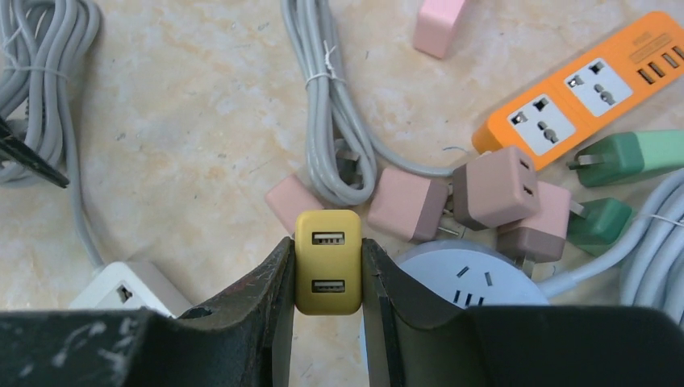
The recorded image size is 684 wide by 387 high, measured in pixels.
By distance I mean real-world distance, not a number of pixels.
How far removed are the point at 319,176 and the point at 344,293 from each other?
10.6 cm

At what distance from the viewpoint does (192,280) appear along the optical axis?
0.245 m

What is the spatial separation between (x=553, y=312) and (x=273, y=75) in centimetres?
27.8

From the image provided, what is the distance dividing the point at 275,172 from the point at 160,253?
10.1cm

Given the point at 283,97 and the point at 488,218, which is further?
the point at 283,97

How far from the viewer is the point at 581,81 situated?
0.770 ft

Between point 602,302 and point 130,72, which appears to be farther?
point 130,72

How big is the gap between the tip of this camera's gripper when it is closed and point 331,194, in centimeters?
8.2

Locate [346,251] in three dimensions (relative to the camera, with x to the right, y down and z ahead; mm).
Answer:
(2, 21, 131)

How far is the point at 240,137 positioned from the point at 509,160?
18.9cm

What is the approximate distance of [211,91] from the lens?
0.910ft

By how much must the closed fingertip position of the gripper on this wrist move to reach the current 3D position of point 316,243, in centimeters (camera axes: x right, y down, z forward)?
(-0.6, -0.3, -1.6)

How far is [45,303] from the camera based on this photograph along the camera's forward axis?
0.246 m

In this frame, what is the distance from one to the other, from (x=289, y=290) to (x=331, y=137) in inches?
5.44

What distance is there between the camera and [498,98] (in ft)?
0.876

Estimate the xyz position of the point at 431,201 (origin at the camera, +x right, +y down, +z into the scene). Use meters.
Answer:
(0.057, 0.003, 0.223)

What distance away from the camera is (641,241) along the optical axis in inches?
7.18

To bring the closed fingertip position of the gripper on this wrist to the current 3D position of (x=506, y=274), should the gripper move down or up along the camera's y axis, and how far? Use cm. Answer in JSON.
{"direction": "down", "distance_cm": 2.1}

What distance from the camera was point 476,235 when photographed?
0.800 feet

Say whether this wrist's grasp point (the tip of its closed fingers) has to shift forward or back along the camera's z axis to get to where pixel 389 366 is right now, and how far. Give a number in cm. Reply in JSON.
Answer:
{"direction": "back", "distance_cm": 8.3}

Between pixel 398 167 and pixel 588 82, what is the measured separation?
139 millimetres

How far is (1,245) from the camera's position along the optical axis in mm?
256

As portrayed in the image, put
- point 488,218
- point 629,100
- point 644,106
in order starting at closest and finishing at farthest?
point 488,218, point 629,100, point 644,106

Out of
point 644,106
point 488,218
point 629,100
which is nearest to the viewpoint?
point 488,218

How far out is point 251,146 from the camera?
266 millimetres

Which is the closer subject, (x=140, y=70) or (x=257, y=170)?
(x=257, y=170)

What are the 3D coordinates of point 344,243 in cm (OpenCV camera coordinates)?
(0.1, 1.8, 13.2)
